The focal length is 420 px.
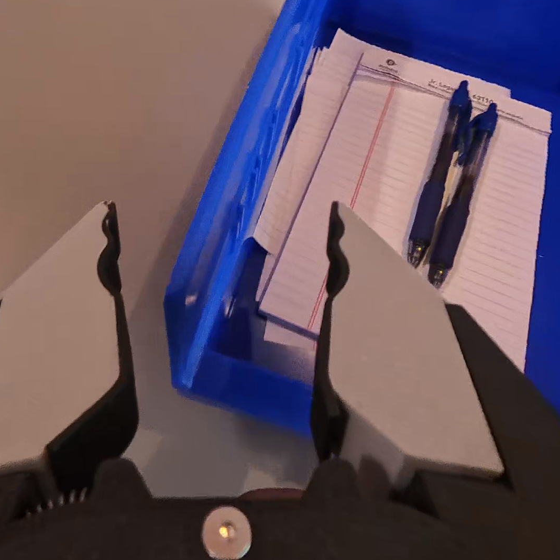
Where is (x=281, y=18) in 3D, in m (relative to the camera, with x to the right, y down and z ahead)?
(0.000, -0.098, 0.150)

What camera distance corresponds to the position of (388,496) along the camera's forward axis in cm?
7.2

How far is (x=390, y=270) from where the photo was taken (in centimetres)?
10.4

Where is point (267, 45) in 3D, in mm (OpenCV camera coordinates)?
(-5, -84, 145)

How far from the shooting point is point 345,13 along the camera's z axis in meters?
0.295

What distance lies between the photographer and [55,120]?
0.757ft

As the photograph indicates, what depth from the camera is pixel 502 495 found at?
65 millimetres

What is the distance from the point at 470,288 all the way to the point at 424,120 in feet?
0.360

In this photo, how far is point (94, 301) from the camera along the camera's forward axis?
0.282 ft

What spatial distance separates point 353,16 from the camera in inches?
11.62

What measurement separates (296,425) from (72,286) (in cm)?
9.8

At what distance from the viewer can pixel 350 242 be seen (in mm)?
113

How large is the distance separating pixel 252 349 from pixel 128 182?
0.116 meters

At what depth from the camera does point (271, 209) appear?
23.3cm

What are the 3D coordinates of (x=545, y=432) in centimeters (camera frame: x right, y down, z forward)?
(4.0, 2.3, 7.4)
